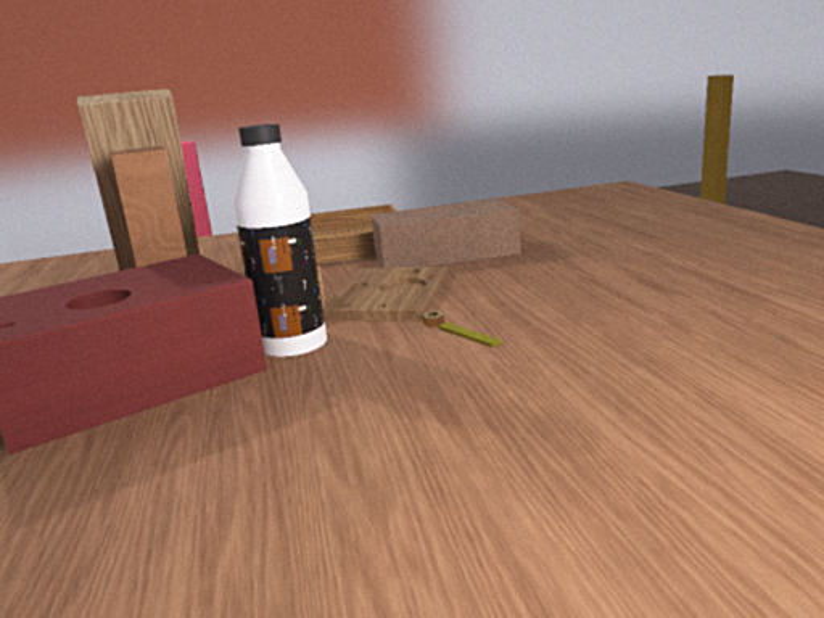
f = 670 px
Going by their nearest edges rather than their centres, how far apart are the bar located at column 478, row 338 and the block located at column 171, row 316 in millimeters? About 143mm
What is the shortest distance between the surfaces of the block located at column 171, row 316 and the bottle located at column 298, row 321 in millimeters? About 11mm
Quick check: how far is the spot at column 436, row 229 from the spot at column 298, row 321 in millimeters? About 248mm
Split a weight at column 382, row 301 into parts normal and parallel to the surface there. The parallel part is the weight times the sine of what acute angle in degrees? About 2 deg
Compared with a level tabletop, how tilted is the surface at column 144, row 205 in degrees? About 90 deg
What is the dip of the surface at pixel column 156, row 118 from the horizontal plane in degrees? About 75 deg
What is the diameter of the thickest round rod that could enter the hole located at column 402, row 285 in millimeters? About 46mm
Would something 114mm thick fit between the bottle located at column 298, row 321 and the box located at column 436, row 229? Yes
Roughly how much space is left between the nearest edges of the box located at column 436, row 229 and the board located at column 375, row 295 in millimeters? About 10mm
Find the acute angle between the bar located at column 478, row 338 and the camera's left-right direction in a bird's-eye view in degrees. About 50 deg
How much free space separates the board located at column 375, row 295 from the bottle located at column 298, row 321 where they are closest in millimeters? About 23mm
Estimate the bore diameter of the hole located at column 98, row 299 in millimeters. About 43mm
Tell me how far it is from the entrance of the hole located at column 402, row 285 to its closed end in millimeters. About 5mm
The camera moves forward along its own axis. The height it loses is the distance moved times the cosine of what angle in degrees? About 70 deg
